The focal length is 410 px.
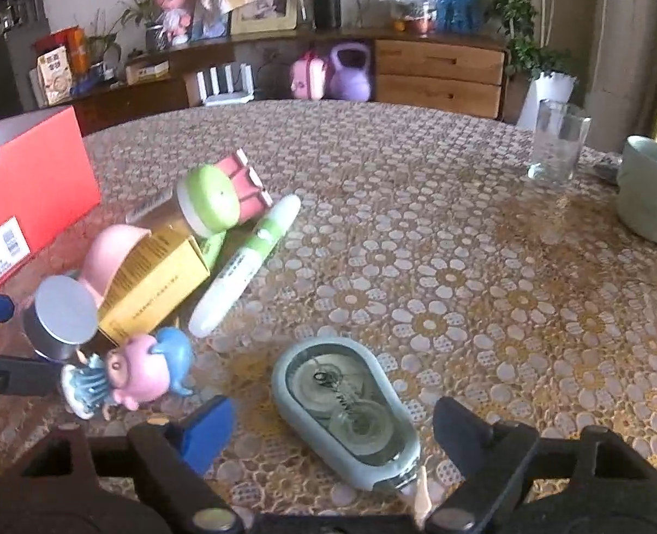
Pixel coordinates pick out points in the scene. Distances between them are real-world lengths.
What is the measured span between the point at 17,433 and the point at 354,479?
0.627 feet

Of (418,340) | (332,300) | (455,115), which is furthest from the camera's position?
(455,115)

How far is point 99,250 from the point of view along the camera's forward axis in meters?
0.193

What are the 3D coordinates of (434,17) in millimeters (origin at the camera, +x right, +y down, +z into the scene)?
(435, -1073, 1456)

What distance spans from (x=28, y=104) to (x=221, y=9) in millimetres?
1351

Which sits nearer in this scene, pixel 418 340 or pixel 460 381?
pixel 460 381

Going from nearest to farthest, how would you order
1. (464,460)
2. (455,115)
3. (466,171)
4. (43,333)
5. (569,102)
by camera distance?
(464,460) < (43,333) < (466,171) < (455,115) < (569,102)

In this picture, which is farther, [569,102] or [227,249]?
[569,102]

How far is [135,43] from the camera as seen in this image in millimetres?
1877

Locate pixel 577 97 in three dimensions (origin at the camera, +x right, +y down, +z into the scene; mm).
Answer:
(1110, -801, 1479)

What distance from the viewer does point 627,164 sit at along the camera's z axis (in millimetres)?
285

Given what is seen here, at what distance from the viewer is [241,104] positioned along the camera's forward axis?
60.1 centimetres

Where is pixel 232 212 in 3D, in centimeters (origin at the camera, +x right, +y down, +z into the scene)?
(-6.1, -3.6, 25.5)

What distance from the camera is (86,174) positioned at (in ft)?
1.138

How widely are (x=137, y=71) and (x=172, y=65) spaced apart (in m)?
0.183

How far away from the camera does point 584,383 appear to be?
18.4 cm

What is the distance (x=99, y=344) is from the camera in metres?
0.212

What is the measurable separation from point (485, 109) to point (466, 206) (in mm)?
1413

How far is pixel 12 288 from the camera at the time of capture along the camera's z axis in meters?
0.277

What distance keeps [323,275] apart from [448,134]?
0.302 metres

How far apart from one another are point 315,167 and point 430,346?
239 millimetres

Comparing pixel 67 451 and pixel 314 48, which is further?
pixel 314 48

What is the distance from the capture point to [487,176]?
371 mm
